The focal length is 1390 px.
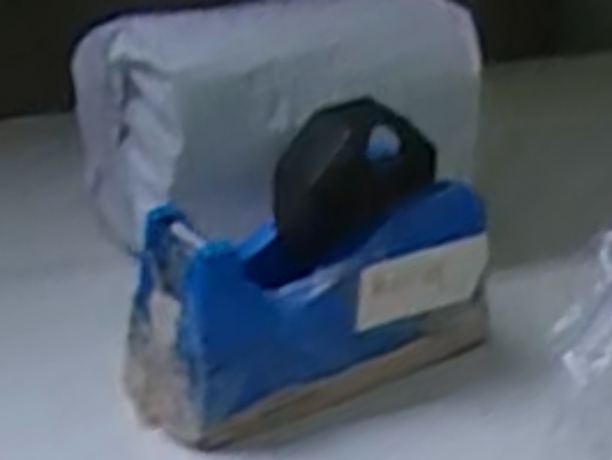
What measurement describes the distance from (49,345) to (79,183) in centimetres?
11.7

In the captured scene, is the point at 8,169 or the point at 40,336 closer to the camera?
the point at 40,336

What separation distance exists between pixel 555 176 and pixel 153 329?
39.2 centimetres

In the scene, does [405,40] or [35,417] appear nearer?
[35,417]

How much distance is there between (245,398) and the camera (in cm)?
56.8

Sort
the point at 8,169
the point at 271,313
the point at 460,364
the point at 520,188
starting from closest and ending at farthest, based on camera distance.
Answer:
the point at 271,313
the point at 460,364
the point at 8,169
the point at 520,188

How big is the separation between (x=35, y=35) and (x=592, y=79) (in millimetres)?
419

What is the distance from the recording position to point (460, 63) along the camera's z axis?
2.228 feet

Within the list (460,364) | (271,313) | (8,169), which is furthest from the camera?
(8,169)

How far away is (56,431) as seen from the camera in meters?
0.588

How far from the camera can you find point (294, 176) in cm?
58.2

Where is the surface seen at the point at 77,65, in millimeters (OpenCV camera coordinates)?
(-117, -84, 718)

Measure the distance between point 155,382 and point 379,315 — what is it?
9.9 centimetres

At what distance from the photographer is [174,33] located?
662mm

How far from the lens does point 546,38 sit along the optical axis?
44.42 inches

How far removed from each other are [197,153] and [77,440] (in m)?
0.138

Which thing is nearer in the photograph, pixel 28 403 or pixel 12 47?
pixel 28 403

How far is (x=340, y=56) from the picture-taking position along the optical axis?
0.654m

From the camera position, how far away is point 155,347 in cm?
56.8

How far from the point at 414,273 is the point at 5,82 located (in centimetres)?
27.7

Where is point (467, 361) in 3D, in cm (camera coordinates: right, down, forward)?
(7.5, 6.1, 64.5)

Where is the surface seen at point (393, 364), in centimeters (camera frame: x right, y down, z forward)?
(3.9, 5.9, 61.4)

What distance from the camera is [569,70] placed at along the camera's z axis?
949 millimetres
